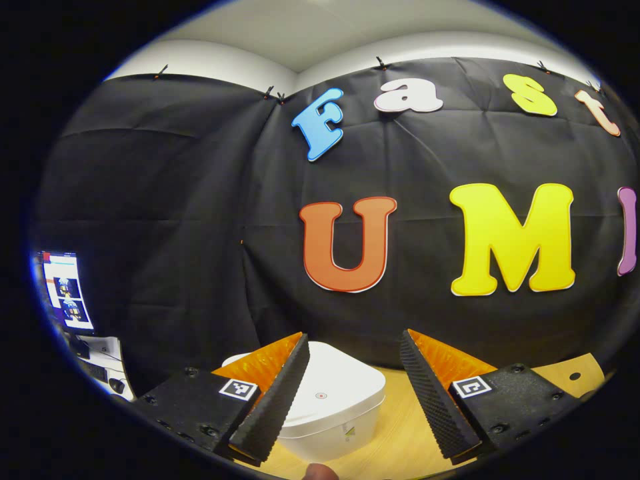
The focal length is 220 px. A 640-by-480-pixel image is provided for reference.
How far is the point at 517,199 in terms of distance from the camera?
329 mm

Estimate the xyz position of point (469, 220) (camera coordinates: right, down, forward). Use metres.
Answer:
(0.340, -0.055, 0.402)

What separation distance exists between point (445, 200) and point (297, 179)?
490 millimetres

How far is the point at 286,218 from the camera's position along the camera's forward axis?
0.71 m

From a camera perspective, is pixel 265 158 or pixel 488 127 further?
pixel 265 158

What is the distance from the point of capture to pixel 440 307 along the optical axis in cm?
43.0

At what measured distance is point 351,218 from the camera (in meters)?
0.59

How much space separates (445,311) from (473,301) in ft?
0.24

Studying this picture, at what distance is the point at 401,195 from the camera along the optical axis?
51.3 centimetres

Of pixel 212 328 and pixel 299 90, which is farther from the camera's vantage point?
pixel 299 90

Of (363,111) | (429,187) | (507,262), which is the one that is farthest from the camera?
(363,111)

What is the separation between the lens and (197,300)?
2.171 feet

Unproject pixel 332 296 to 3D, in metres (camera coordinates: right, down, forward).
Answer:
(0.032, 0.186, 0.601)

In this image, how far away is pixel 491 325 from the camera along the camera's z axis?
0.35 meters

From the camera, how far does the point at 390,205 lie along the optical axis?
0.53m

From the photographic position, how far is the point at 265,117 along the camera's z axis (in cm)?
82.3

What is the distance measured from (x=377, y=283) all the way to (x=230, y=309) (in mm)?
554

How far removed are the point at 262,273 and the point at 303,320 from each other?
0.23m

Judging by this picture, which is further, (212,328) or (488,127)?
(212,328)

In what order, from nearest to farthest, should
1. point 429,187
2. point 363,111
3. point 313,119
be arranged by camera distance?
1. point 429,187
2. point 363,111
3. point 313,119

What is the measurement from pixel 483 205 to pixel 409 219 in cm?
19.3

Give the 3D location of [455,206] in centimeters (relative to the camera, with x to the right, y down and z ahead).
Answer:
(31.7, -9.5, 42.6)

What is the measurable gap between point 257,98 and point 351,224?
0.86 meters
